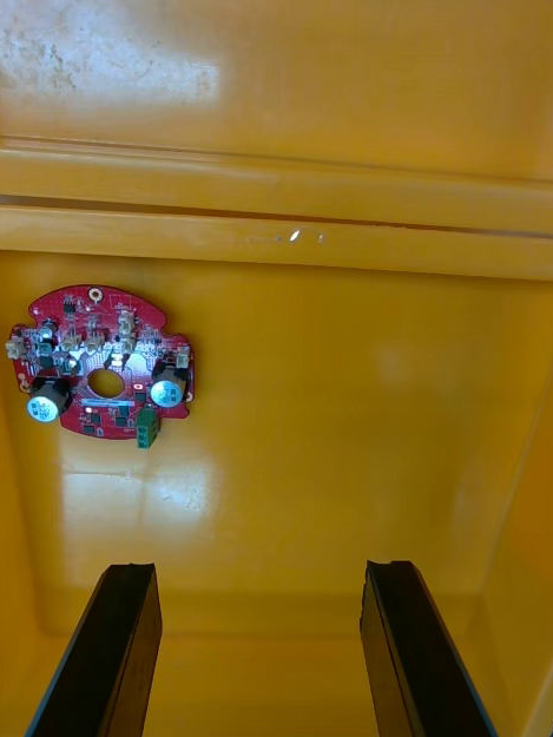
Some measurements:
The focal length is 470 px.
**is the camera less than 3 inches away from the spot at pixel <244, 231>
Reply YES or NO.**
NO

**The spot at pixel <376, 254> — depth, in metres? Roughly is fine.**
0.16 metres

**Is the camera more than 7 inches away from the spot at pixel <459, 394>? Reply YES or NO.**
YES

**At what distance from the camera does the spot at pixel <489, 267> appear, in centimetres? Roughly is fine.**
17 centimetres

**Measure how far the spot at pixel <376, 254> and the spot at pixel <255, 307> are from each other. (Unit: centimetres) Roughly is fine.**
8 centimetres

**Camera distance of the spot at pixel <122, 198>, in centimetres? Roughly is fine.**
15 centimetres

